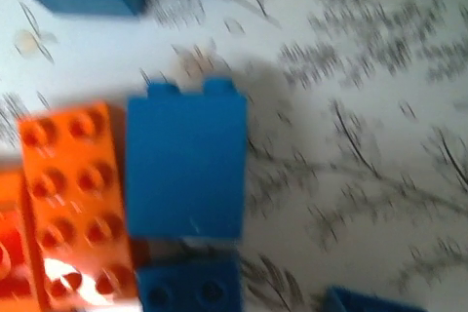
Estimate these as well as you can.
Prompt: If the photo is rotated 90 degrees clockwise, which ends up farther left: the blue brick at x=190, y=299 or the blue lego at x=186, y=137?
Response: the blue brick

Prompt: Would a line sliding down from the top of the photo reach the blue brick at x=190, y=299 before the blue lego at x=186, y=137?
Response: no

